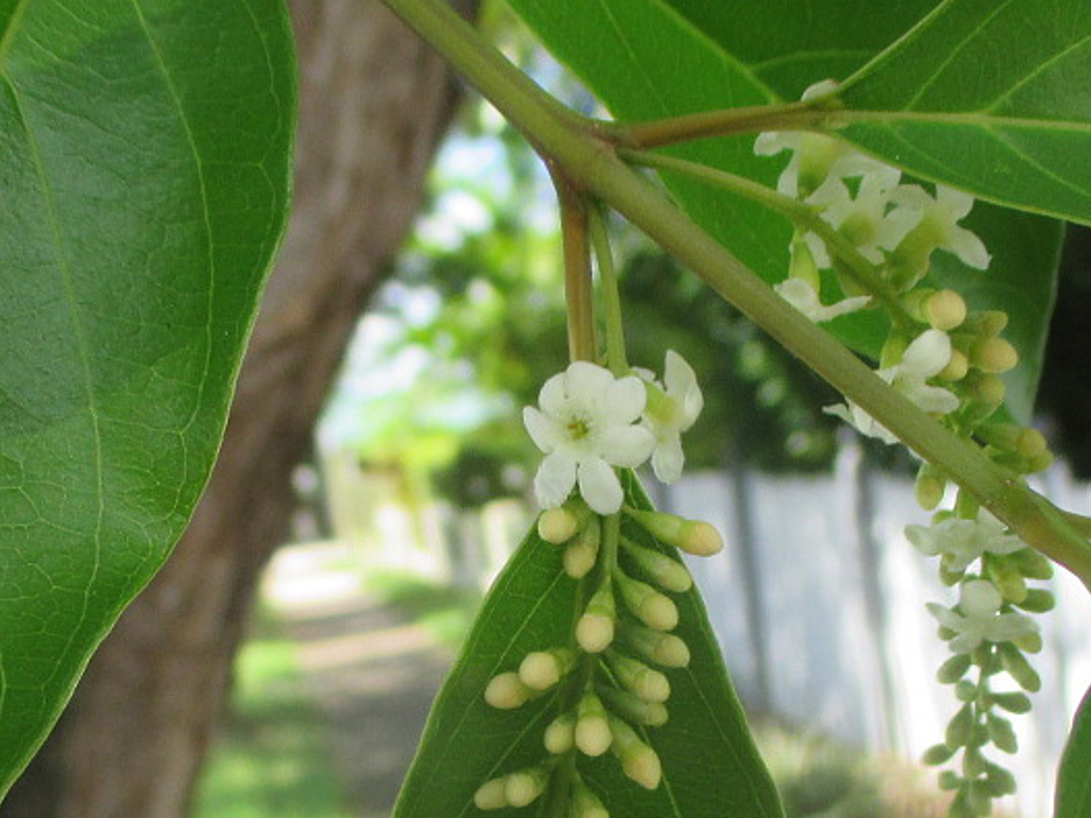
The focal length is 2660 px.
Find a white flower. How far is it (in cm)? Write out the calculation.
Location: (588, 433)
Edge pixels: (562, 500), (603, 369)
Size in pixels = sqrt((603 - 562)**2 + (500 - 369)**2) = 137 px
Actual size ~ 1.3 cm
Distance from the camera = focal length * actual size / size in pixels = 2660 * 1.3 / 137 = 25.2 cm
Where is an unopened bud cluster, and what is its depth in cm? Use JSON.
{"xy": [982, 709], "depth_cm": 30.7}
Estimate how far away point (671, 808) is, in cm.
26.8
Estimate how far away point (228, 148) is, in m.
0.243
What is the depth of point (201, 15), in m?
0.247
